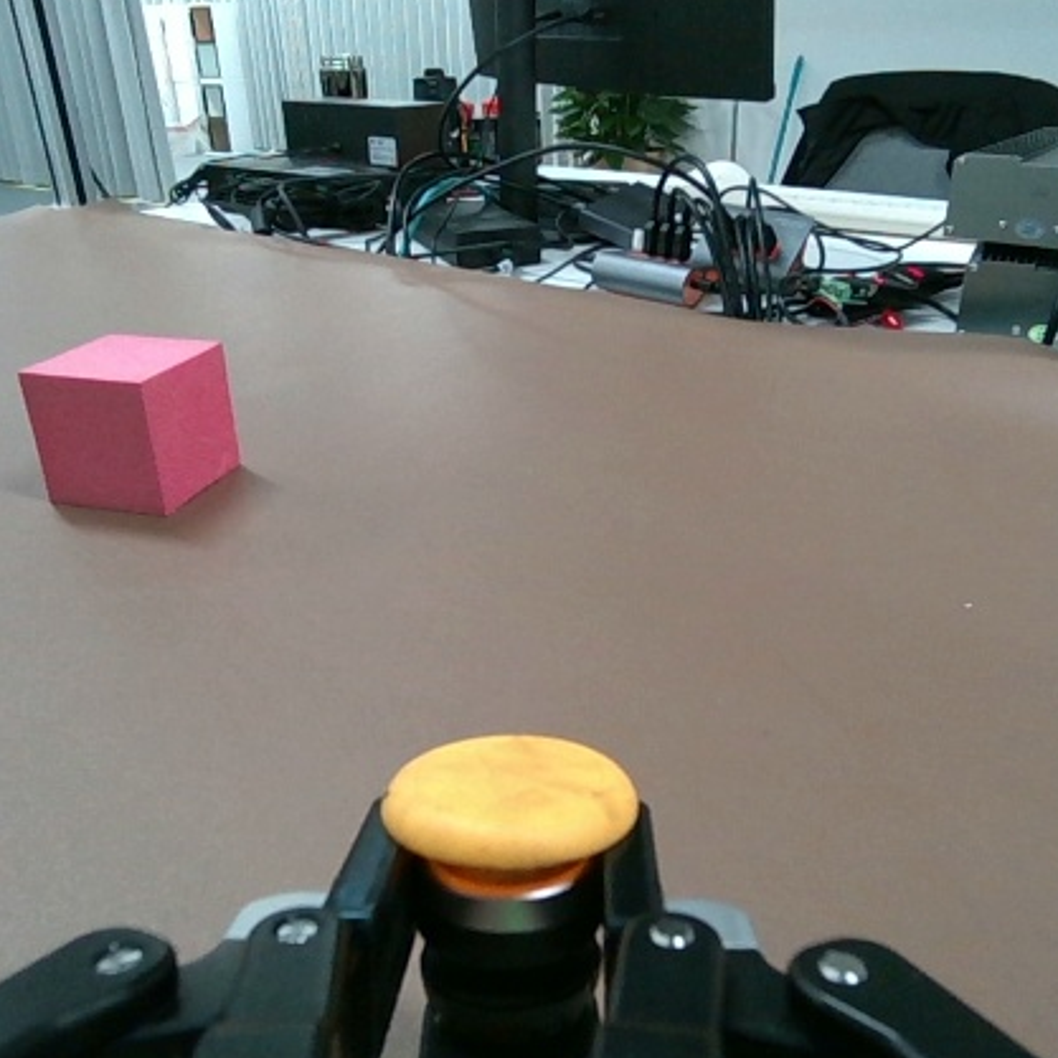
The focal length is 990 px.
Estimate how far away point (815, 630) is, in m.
0.33
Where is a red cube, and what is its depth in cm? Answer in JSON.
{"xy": [130, 422], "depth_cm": 39.2}
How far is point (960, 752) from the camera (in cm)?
27.4
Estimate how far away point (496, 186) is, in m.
1.01
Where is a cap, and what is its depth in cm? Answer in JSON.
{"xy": [511, 803], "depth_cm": 14.7}
